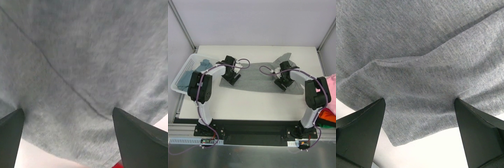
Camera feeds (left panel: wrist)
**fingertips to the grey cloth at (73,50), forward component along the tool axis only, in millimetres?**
19 millimetres

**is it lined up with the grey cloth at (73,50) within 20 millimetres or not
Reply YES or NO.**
NO

